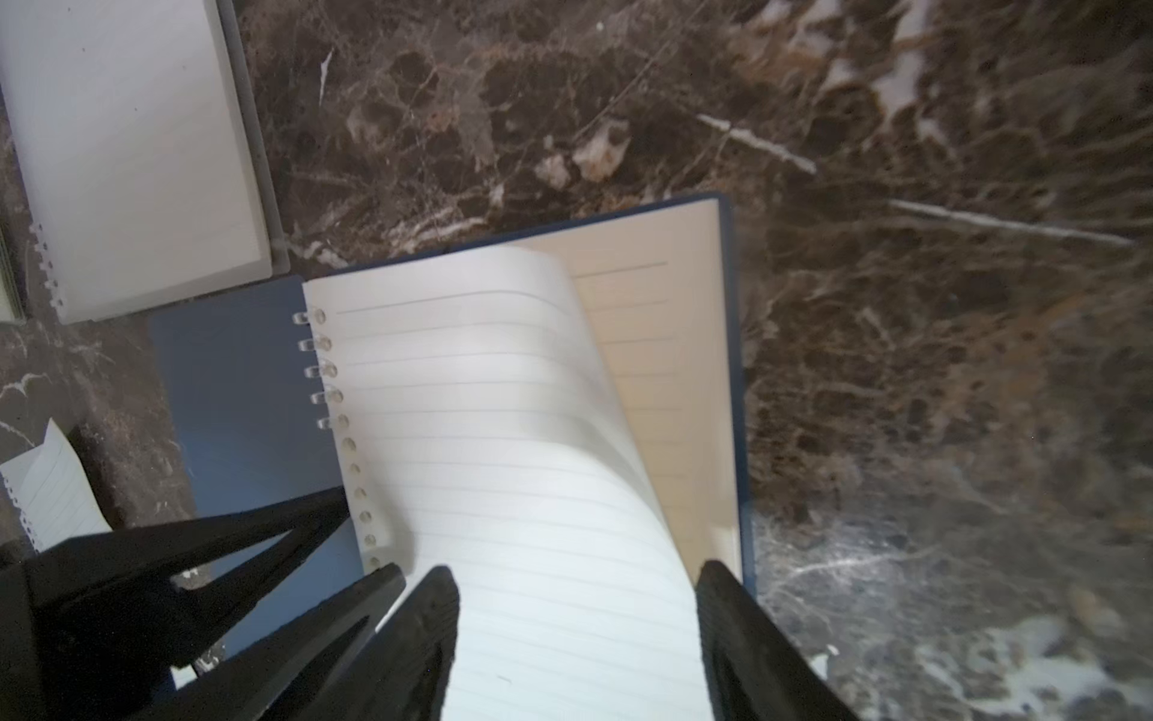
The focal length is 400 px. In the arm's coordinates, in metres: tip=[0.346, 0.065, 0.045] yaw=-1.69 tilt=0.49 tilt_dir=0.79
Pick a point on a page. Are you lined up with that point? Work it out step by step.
Page: at (498, 482)
Where the gripper would land: (616, 516)
Offset right in the picture ≈ -0.041 m
Offset up in the picture ≈ 0.004 m
Picture right, in the arm's axes = (cos(yaw), sin(yaw)) = (cos(-1.69), sin(-1.69)) = (-0.119, -0.993)
Picture up, in the arm's axes = (-sin(yaw), cos(yaw)) = (0.993, -0.119)
Move = offset right * picture right + offset up * picture up = -0.041 * (-0.119, -0.993) + 0.004 * (0.993, -0.119) = (0.009, 0.040) m
New position = tip + move = (0.346, 0.065) + (0.009, 0.040) = (0.355, 0.105) m
Length of the move = sqrt(0.009^2 + 0.040^2) = 0.041 m
Lined up (within 0.02 m)? 0.041 >= 0.02, so no
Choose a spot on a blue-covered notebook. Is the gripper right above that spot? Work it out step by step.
Blue-covered notebook: at (386, 379)
Where the gripper would land: (616, 516)
Offset right in the picture ≈ -0.089 m
Offset up in the picture ≈ 0.034 m
Picture right, in the arm's axes = (cos(yaw), sin(yaw)) = (cos(-1.69), sin(-1.69)) = (-0.119, -0.993)
Picture up, in the arm's axes = (-sin(yaw), cos(yaw)) = (0.993, -0.119)
Move = offset right * picture right + offset up * picture up = -0.089 * (-0.119, -0.993) + 0.034 * (0.993, -0.119) = (0.044, 0.084) m
New position = tip + move = (0.346, 0.065) + (0.044, 0.084) = (0.390, 0.149) m
Length of the move = sqrt(0.044^2 + 0.084^2) = 0.095 m
Lined up (within 0.02 m)? 0.095 >= 0.02, so no
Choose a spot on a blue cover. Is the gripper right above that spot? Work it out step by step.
Blue cover: at (258, 452)
Where the gripper would land: (616, 516)
Offset right in the picture ≈ -0.185 m
Offset up in the picture ≈ -0.011 m (measured in the arm's xy plane; from this camera angle, the point appears above the landing spot)
Picture right, in the arm's axes = (cos(yaw), sin(yaw)) = (cos(-1.69), sin(-1.69)) = (-0.119, -0.993)
Picture up, in the arm's axes = (-sin(yaw), cos(yaw)) = (0.993, -0.119)
Move = offset right * picture right + offset up * picture up = -0.185 * (-0.119, -0.993) + (-0.011) * (0.993, -0.119) = (0.011, 0.185) m
New position = tip + move = (0.346, 0.065) + (0.011, 0.185) = (0.357, 0.250) m
Length of the move = sqrt(0.011^2 + 0.185^2) = 0.185 m
Lined up (within 0.02 m)? 0.185 >= 0.02, so no
